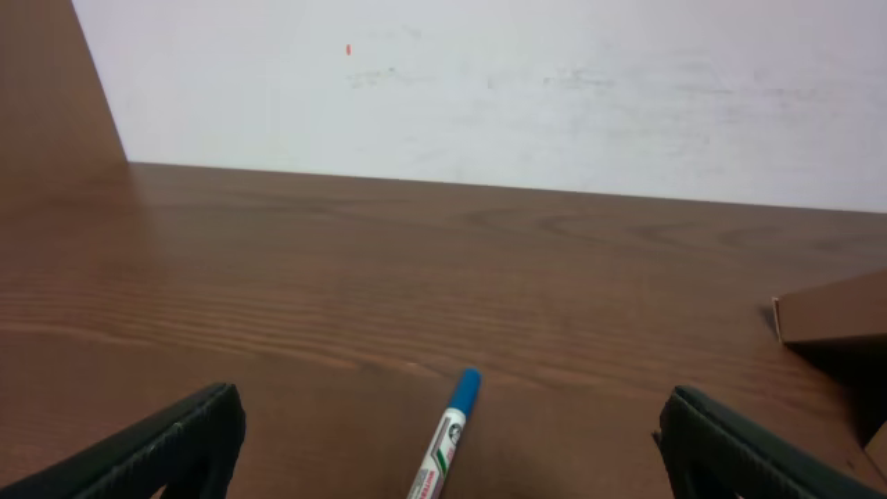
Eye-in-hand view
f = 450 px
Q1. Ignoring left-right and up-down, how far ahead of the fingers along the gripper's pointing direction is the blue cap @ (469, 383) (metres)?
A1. 0.16 metres

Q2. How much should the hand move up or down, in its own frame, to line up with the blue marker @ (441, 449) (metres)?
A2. Down 0.14 metres

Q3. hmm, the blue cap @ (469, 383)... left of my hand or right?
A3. Right

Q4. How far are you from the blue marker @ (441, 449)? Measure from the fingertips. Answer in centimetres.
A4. 18 centimetres

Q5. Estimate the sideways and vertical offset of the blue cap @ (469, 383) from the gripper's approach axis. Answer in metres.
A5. Right 0.01 metres, down 0.14 metres

